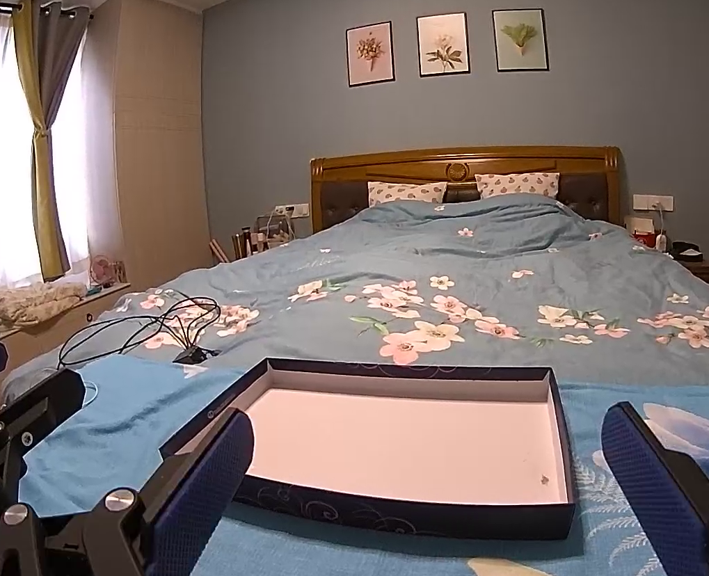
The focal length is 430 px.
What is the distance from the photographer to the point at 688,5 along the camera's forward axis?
4.915 feet

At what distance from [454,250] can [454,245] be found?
0.08 metres

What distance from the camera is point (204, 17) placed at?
2.69 meters

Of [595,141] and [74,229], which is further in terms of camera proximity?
[74,229]

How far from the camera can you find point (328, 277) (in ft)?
3.66

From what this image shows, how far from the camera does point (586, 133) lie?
199.6 centimetres

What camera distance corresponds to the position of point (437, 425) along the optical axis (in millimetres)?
353

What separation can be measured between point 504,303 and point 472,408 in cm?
61.0

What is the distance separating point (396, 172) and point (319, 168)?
51.8 centimetres

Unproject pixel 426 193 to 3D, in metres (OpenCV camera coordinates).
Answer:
(0.376, -0.502, 2.212)

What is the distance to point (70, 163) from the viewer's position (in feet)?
7.34

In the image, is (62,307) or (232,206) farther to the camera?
(232,206)

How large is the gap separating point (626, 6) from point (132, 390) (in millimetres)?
2765

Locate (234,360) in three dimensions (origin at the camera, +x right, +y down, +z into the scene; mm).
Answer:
(-203, 118, 693)

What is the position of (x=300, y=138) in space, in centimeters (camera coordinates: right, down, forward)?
(-36.8, -96.2, 264.2)

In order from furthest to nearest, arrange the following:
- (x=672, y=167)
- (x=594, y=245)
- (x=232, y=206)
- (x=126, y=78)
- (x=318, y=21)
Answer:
1. (x=232, y=206)
2. (x=318, y=21)
3. (x=126, y=78)
4. (x=672, y=167)
5. (x=594, y=245)

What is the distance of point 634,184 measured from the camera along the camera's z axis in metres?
1.96

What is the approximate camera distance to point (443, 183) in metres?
2.23

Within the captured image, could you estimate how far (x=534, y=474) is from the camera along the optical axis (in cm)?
26.8

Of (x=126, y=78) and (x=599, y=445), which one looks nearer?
(x=599, y=445)

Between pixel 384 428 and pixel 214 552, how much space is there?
184 millimetres

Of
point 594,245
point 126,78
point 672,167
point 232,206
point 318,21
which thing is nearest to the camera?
point 594,245

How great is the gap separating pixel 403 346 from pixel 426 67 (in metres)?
2.11
